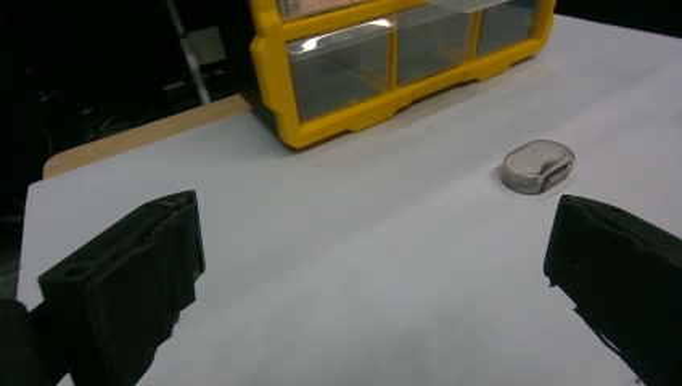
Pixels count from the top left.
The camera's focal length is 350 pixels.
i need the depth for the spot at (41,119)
1.135 m
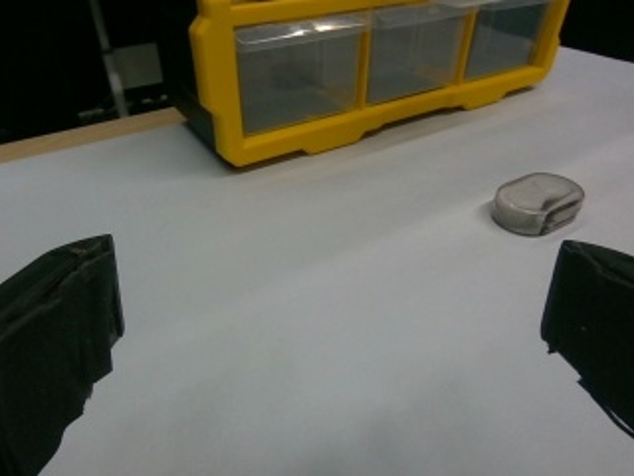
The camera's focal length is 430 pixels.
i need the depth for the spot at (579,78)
0.540 m
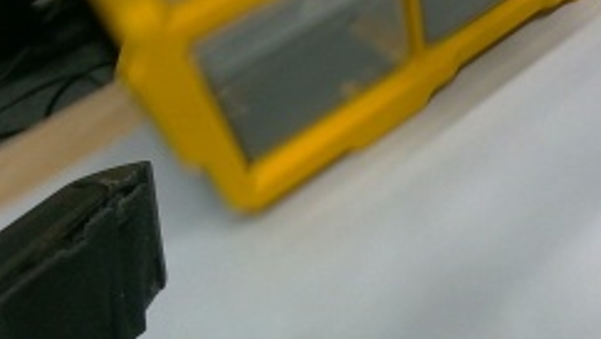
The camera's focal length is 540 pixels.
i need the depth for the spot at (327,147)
0.289 m
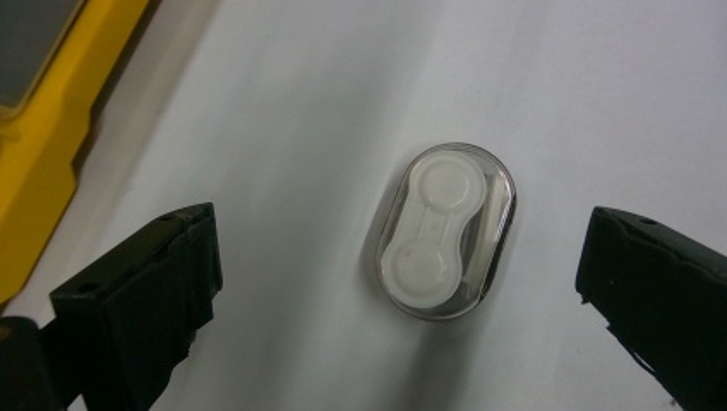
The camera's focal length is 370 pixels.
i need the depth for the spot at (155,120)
0.166 m
